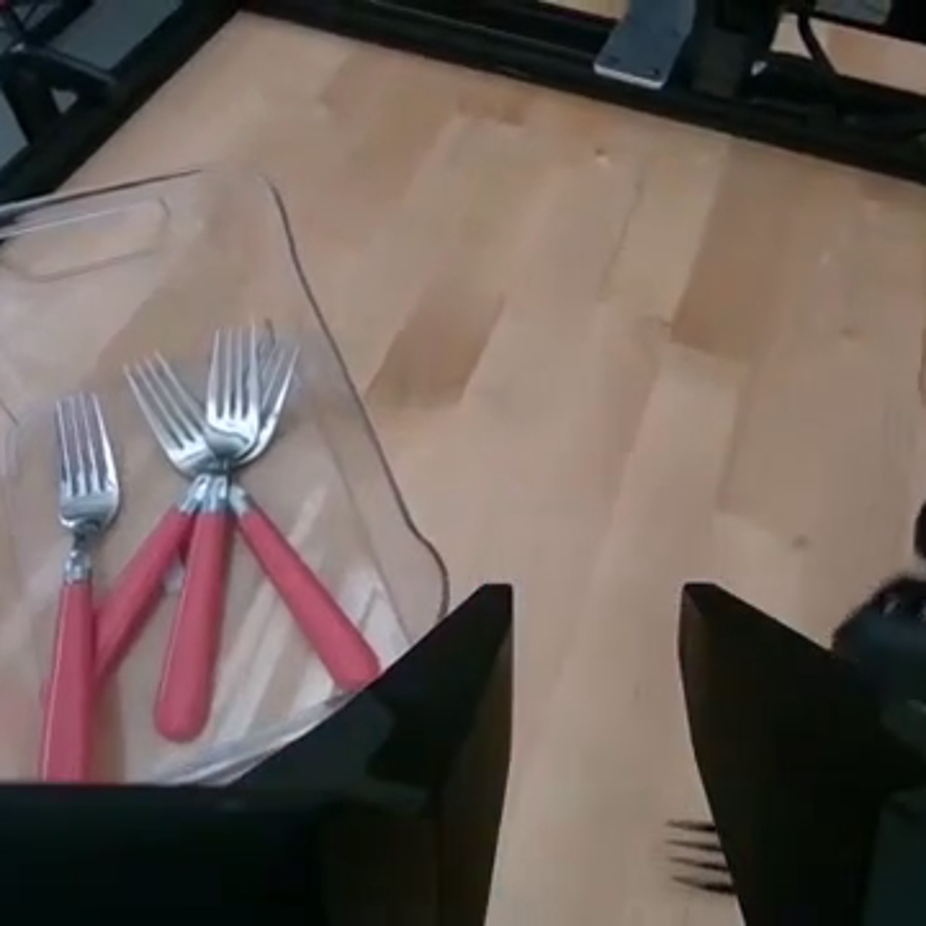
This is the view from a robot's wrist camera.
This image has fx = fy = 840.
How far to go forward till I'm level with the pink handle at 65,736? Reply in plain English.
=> 16.6 cm ahead.
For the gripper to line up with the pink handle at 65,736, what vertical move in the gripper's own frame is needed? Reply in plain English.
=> You need 14.9 cm down.
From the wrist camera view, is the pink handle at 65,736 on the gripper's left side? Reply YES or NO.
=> YES
